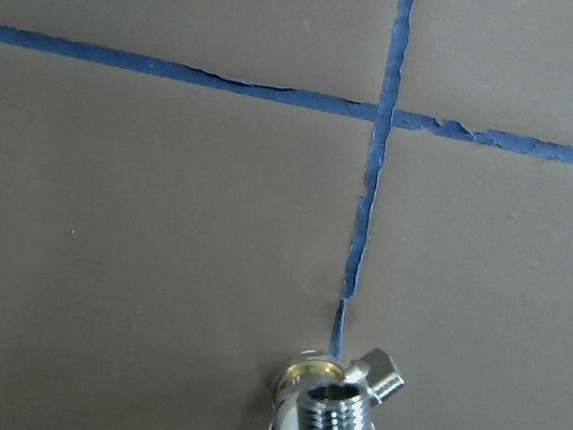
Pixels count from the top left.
the point at (x=46, y=130) to the point at (x=253, y=200) dist (mm): 123
the silver pipe located at (x=335, y=413) depth (from camera) (mm): 153
lens-to-point at (x=46, y=130) distance (mm): 281
depth at the point at (x=206, y=169) (mm): 280
depth at the point at (x=42, y=40) (mm): 283
the point at (x=102, y=427) range from camera (mm): 275
